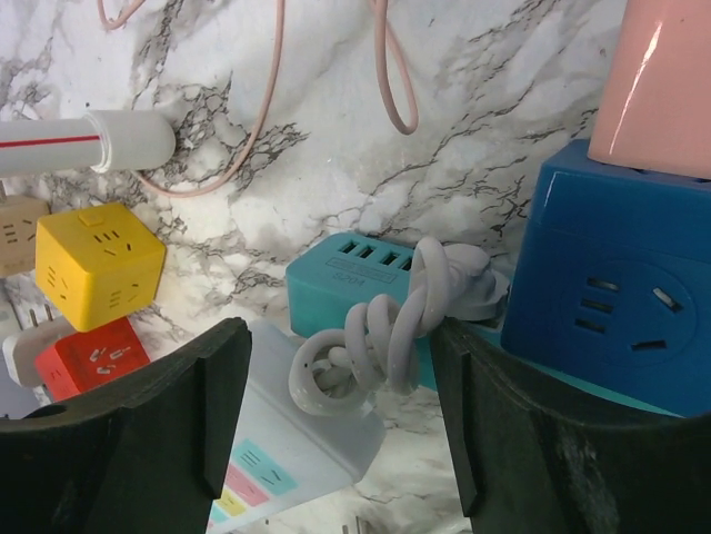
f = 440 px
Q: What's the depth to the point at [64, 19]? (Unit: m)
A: about 0.295 m
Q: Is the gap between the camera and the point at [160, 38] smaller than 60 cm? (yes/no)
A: yes
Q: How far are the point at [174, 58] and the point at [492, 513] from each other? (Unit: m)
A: about 0.275 m
